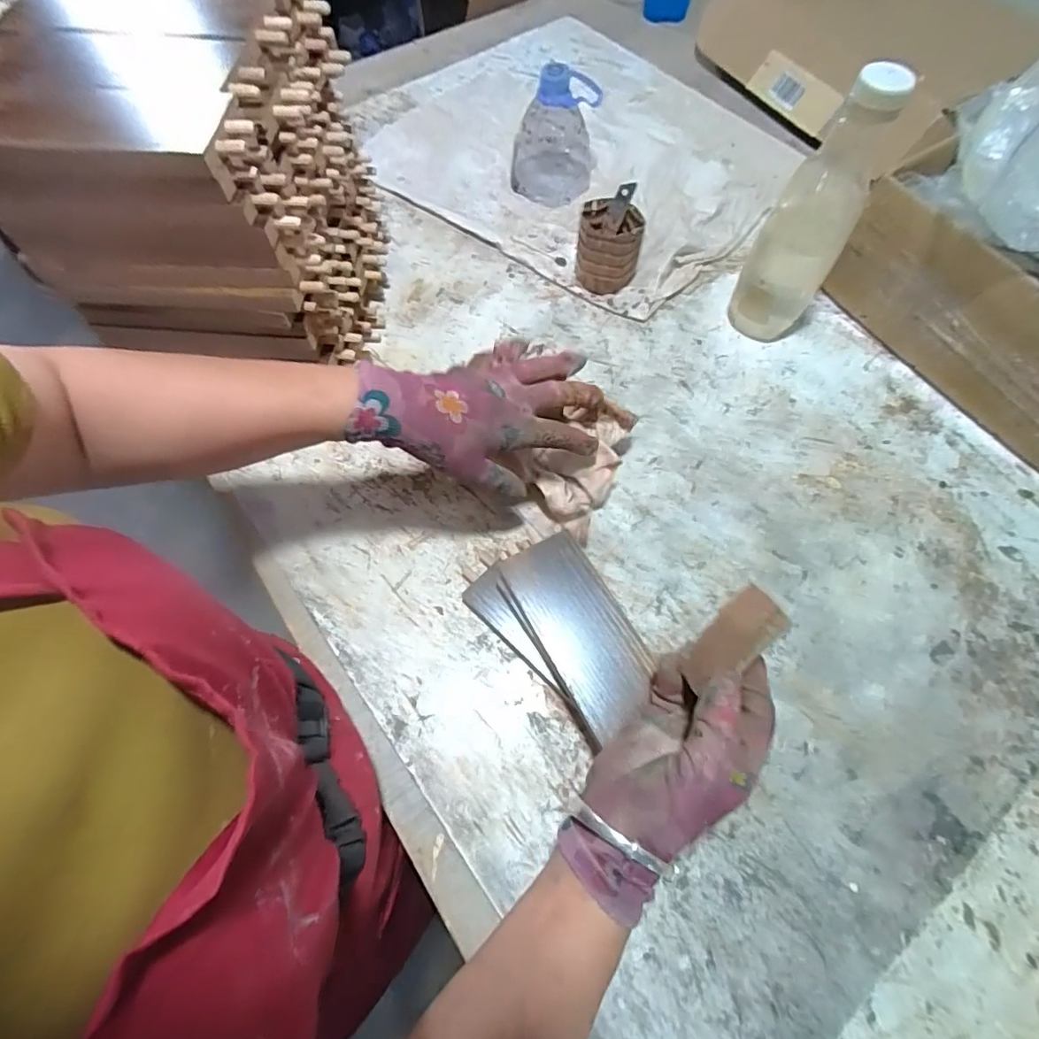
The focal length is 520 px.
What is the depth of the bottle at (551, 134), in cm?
62.7
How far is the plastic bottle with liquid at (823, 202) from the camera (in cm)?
47.6
